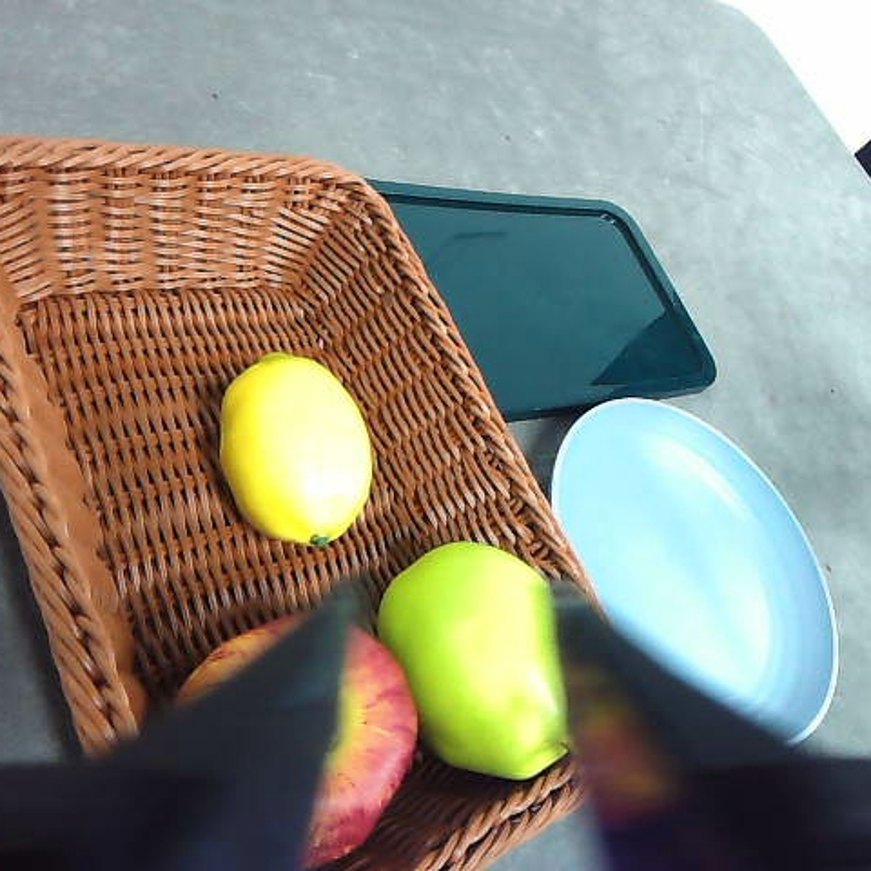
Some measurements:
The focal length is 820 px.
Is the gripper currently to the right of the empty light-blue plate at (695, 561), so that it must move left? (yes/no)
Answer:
No.
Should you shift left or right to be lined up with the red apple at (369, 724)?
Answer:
Left.
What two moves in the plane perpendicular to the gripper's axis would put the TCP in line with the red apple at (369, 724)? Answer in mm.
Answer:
Left: 25 millimeters, then down: 94 millimeters.
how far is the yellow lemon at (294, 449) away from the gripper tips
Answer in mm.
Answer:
177 millimeters.
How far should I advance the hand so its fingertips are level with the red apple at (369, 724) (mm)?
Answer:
84 millimeters.
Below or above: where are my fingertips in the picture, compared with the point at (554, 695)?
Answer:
Above.
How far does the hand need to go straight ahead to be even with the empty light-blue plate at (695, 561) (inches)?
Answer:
12.1 inches.
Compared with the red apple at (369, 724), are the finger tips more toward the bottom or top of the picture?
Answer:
Top.
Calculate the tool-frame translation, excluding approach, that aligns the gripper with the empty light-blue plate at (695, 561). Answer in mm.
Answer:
Right: 140 millimeters, then down: 163 millimeters.
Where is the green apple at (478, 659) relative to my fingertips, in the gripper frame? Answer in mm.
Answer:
Right: 8 millimeters, then down: 94 millimeters, then forward: 117 millimeters.
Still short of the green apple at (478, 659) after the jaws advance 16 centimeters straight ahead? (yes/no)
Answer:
No.
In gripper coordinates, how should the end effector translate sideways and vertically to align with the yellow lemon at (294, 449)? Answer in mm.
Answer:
Left: 57 millimeters, then down: 37 millimeters.
